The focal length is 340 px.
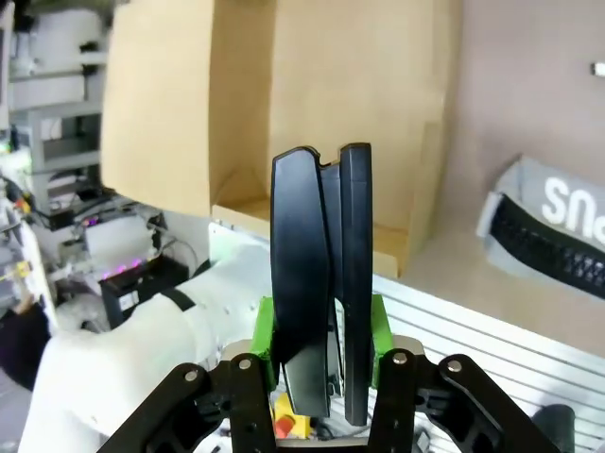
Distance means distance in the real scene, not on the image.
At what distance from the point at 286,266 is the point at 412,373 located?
0.052 meters

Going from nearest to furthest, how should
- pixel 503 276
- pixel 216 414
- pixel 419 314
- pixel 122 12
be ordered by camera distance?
pixel 216 414 < pixel 503 276 < pixel 122 12 < pixel 419 314

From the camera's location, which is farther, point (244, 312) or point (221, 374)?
point (244, 312)

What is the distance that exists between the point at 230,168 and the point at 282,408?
1.679 feet

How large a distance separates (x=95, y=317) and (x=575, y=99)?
2386 mm

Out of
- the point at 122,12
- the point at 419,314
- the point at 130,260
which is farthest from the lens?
the point at 130,260

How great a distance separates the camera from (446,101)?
195 millimetres

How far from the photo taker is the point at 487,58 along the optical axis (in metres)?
0.218

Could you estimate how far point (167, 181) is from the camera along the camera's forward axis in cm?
32.1

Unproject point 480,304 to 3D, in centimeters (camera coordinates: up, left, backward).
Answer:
(-6.4, -16.2, -28.0)

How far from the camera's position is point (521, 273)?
0.623ft

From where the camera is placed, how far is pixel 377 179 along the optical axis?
11.92 inches

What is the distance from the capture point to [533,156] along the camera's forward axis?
0.730 ft

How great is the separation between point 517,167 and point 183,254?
2.033m

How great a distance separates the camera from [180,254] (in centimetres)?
205.9

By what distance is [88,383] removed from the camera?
0.975ft

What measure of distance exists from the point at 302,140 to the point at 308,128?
1.3 centimetres

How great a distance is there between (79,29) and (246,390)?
10.433 feet

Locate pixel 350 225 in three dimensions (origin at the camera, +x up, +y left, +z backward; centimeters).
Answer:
(0.3, -1.5, -10.7)

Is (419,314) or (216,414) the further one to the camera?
(419,314)

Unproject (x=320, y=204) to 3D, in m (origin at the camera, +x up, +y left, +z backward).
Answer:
(0.009, -0.006, -0.106)

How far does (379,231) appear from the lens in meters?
0.293

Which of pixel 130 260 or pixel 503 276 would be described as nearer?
pixel 503 276
